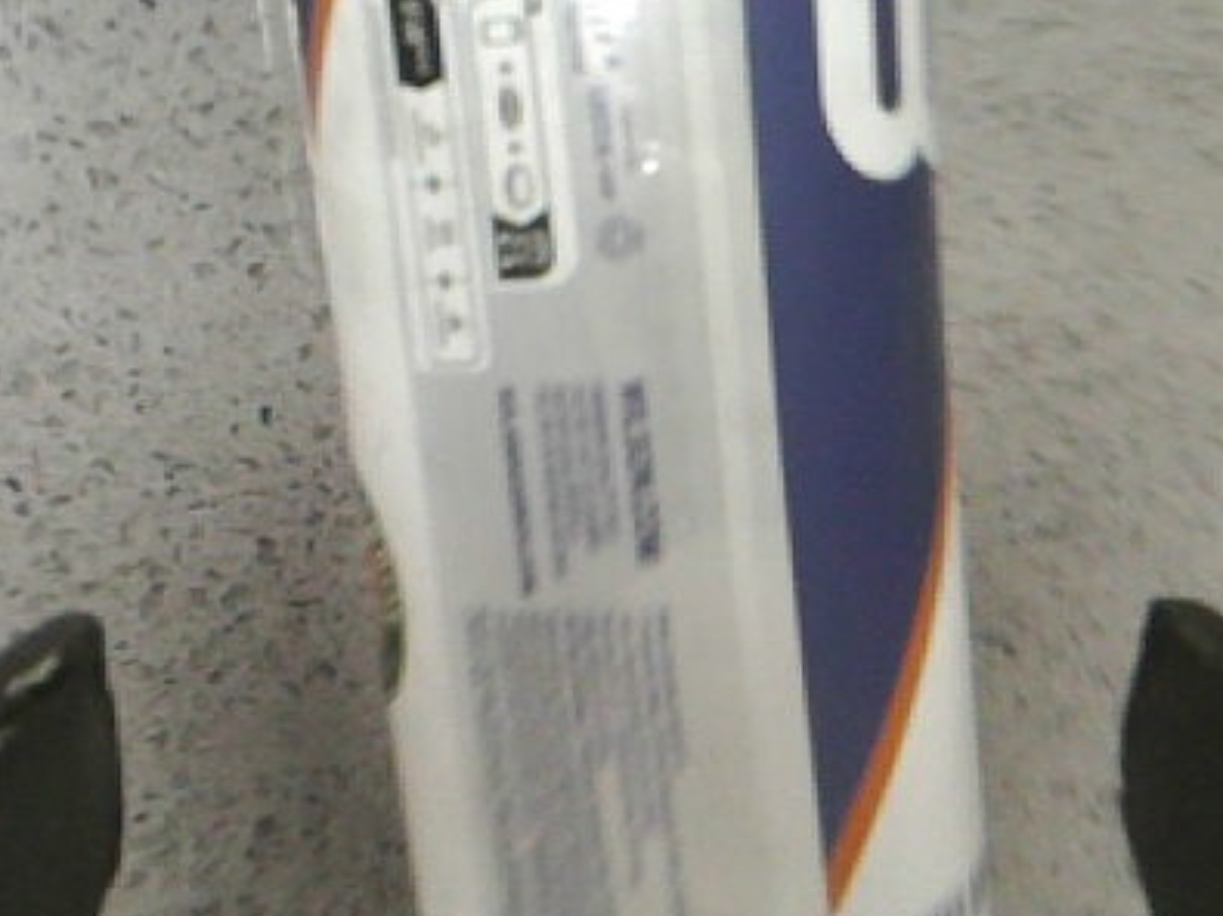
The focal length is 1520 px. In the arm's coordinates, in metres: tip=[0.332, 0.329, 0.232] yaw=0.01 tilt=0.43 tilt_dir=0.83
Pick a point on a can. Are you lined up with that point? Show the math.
Can: pixel (636, 375)
Going straight down, the gripper lands at: (664, 726)
Error right in the picture: about -0.005 m
Error up in the picture: about 0.028 m
Picture right, in the arm's axes = (cos(yaw), sin(yaw)) = (cos(0.01), sin(0.01)) = (1.000, 0.010)
Picture up, in the arm's axes = (-sin(yaw), cos(yaw)) = (-0.010, 1.000)
Move = error right * picture right + error up * picture up = -0.005 * (1.000, 0.010) + 0.028 * (-0.010, 1.000) = (-0.005, 0.028) m
Goal = tip + move = (0.332, 0.329) + (-0.005, 0.028) = (0.327, 0.357) m
Distance to move = sqrt((-0.005)^2 + 0.028^2) = 0.028 m
Lined up (within 0.02 m)? 0.028 >= 0.02, so no
